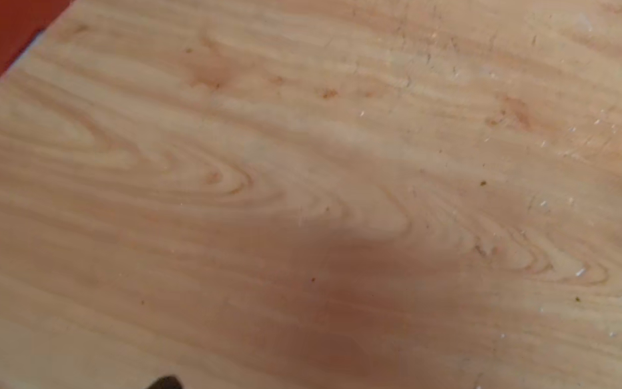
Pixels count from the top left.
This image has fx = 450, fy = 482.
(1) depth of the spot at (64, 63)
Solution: 0.292 metres
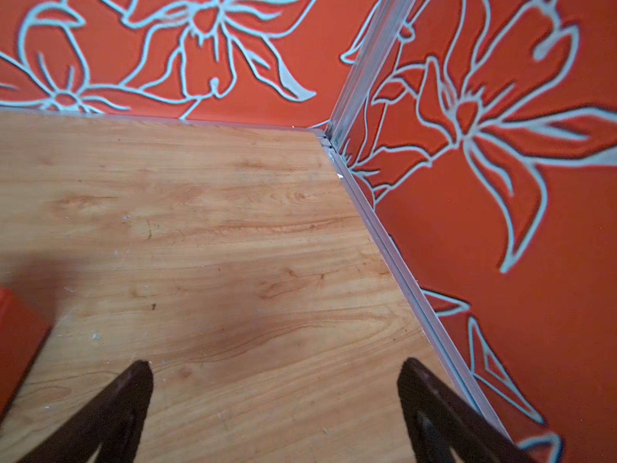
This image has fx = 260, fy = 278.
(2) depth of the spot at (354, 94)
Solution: 0.514 metres
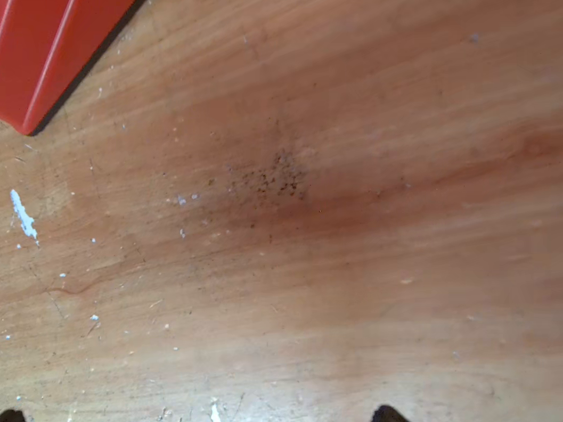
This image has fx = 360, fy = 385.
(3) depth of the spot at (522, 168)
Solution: 0.158 metres
